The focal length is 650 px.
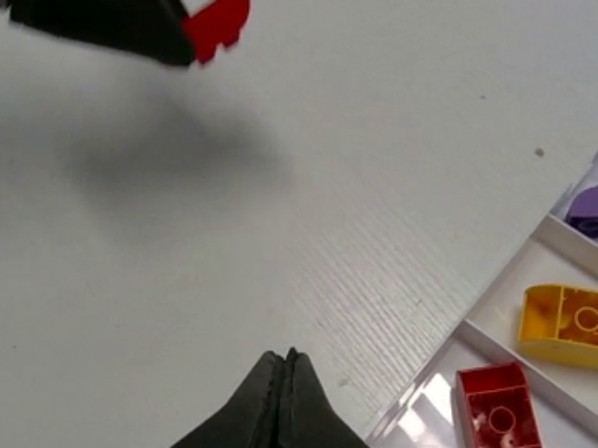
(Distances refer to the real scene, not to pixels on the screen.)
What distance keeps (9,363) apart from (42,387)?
31mm

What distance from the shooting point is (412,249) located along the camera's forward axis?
16.08 inches

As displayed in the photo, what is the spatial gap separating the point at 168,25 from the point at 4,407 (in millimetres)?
262

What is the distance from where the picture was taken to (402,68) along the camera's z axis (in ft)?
1.54

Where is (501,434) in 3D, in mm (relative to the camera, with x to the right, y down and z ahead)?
(102, 106, 313)

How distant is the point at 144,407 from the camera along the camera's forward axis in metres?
0.39

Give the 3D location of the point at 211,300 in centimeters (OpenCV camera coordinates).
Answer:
(-5.6, 5.0, 41.5)

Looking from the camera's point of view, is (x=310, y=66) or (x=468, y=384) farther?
(x=310, y=66)

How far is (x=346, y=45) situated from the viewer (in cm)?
48.6

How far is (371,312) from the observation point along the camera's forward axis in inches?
15.54

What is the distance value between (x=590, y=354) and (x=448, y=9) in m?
0.28

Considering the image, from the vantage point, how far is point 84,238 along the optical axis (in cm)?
45.1

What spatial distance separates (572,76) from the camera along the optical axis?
44.4cm

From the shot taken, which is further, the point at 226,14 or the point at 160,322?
the point at 160,322

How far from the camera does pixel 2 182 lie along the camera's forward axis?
48.4 cm

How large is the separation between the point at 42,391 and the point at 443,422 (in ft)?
0.83

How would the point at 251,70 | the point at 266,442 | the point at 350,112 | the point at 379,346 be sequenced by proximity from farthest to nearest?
the point at 251,70
the point at 350,112
the point at 379,346
the point at 266,442

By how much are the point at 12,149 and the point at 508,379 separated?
15.32 inches

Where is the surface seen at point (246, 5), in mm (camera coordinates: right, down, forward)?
(-26, -108, 336)

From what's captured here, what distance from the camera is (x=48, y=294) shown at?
0.44 meters

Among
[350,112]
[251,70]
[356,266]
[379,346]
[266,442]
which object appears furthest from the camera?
[251,70]

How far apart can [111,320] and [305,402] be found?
1.109 feet

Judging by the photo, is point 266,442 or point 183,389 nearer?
point 266,442
